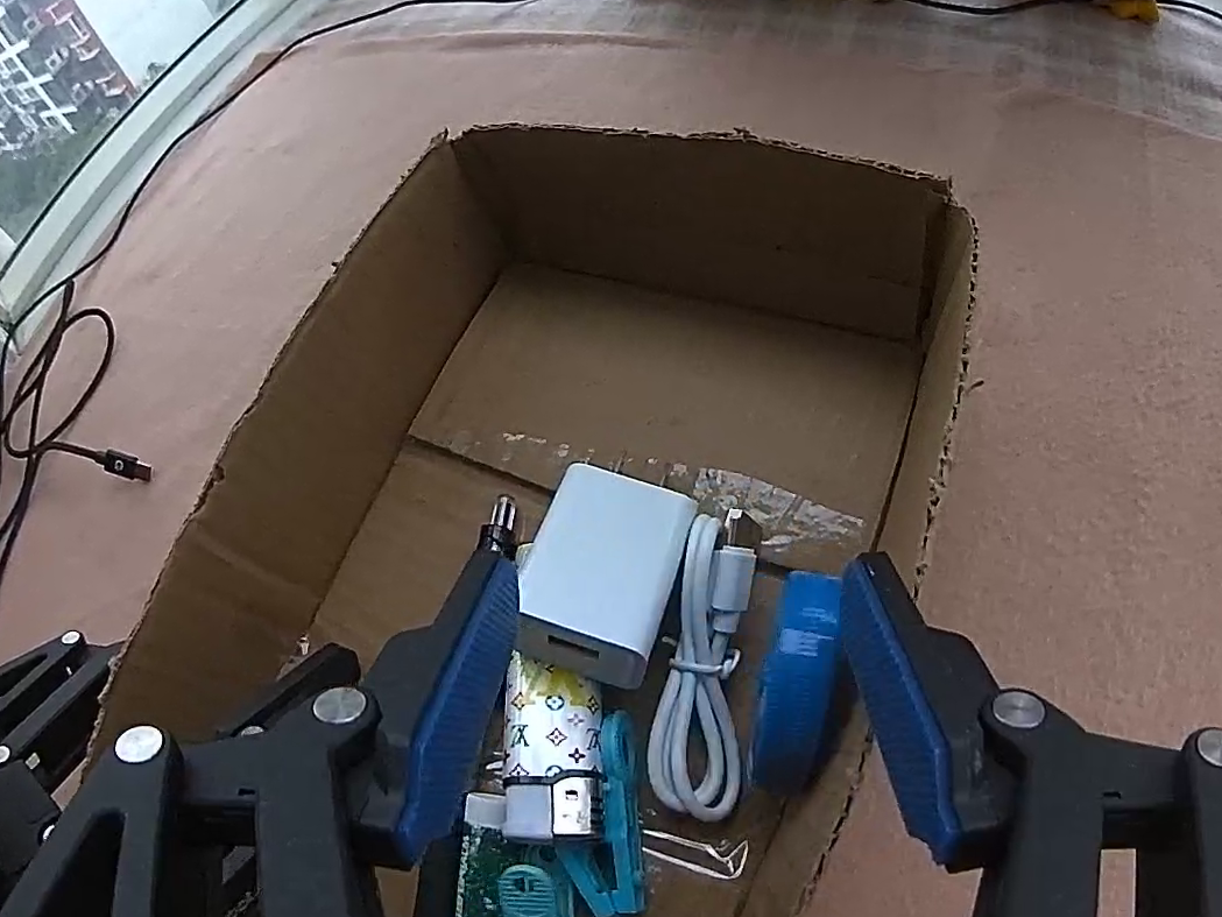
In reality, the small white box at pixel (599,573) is 34 millimetres wide.
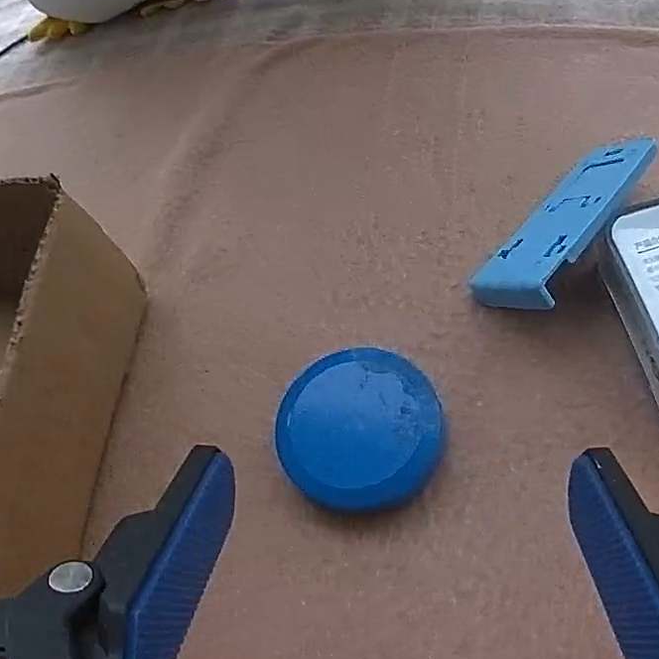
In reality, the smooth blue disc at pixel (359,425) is 50 millimetres wide.
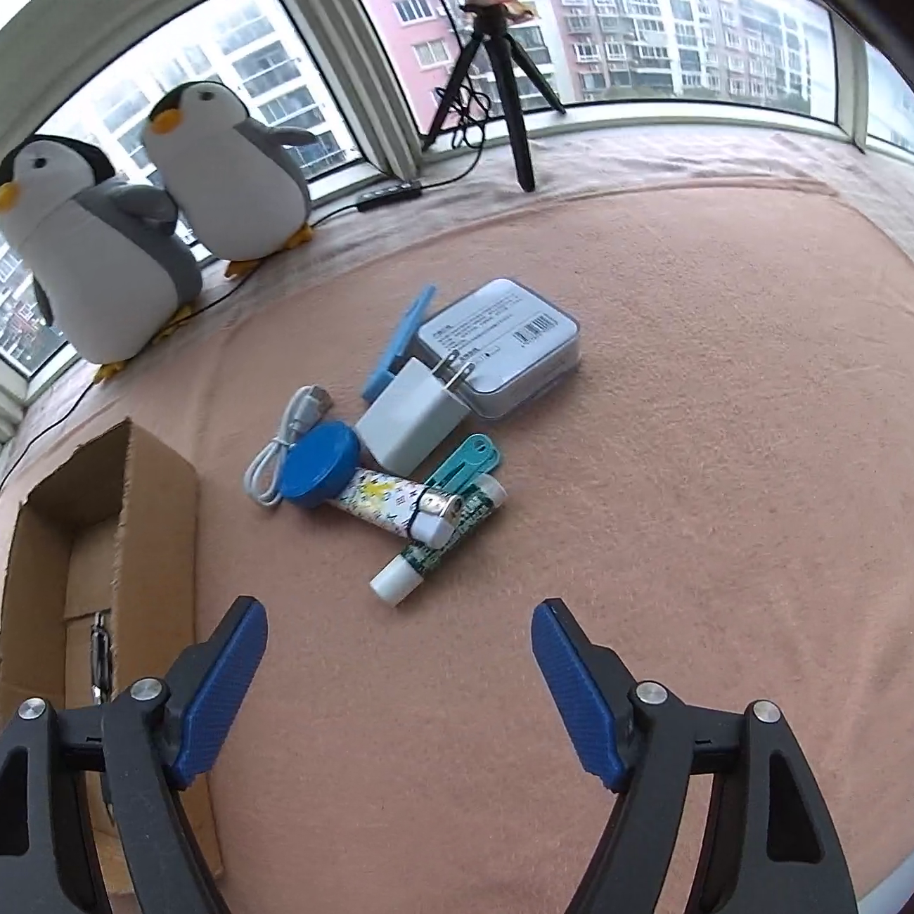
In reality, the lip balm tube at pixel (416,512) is 23 millimetres wide.
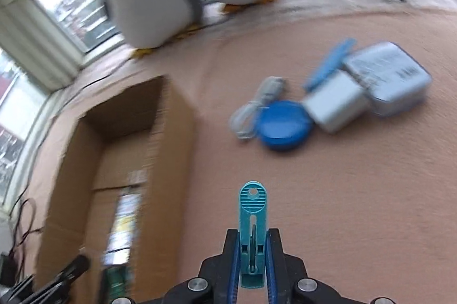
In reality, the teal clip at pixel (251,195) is 12 millimetres wide.
